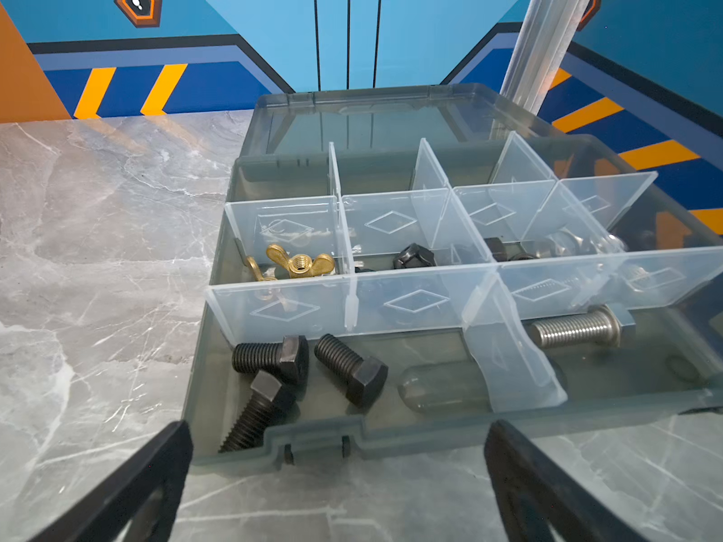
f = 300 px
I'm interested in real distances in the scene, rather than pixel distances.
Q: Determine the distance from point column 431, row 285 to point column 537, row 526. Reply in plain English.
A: The distance of point column 431, row 285 from point column 537, row 526 is about 9.5 centimetres.
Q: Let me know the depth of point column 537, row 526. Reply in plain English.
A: From the viewpoint of this photo, point column 537, row 526 is 8.3 centimetres away.
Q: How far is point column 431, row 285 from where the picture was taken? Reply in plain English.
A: From where the picture was taken, point column 431, row 285 is about 16.1 centimetres away.
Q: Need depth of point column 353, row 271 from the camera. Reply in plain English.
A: Point column 353, row 271 sits 15.3 centimetres from the camera.
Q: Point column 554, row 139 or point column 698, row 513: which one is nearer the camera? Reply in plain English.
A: Between point column 554, row 139 and point column 698, row 513, the one that comes first in depth is point column 698, row 513.
